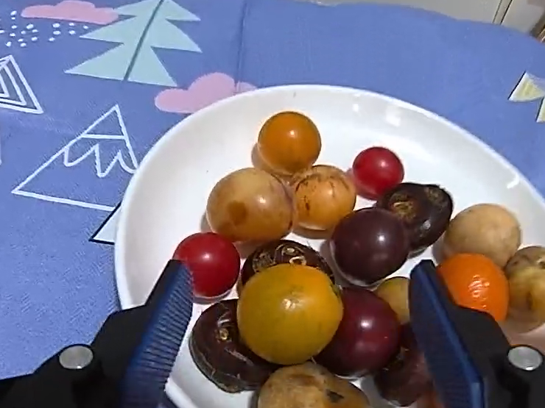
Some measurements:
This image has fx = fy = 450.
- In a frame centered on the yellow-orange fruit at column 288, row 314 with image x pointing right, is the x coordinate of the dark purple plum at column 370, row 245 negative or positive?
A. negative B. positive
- B
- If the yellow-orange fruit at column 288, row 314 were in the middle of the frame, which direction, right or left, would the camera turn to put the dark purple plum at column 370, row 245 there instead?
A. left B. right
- B
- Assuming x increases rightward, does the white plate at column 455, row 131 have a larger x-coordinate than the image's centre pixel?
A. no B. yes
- B
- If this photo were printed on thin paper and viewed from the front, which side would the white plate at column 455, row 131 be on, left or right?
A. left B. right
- B
